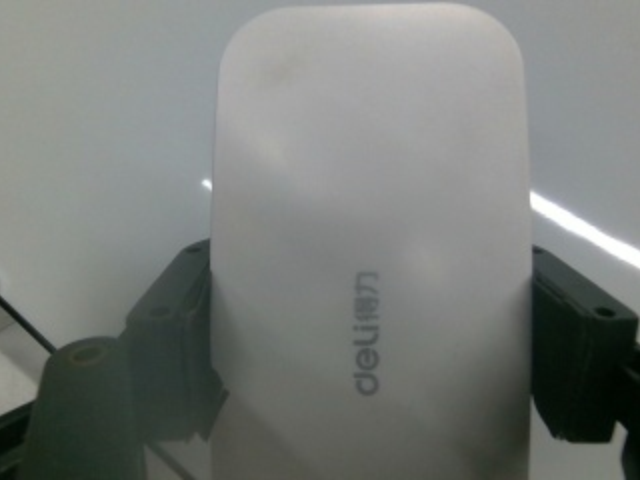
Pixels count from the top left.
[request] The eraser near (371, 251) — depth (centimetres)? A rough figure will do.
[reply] 7 cm
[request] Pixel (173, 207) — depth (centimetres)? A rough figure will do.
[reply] 16 cm
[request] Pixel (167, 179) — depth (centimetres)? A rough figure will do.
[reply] 16 cm
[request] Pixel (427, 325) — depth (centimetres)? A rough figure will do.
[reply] 7 cm
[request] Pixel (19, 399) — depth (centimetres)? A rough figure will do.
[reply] 17 cm
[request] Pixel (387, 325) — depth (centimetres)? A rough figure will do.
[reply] 7 cm
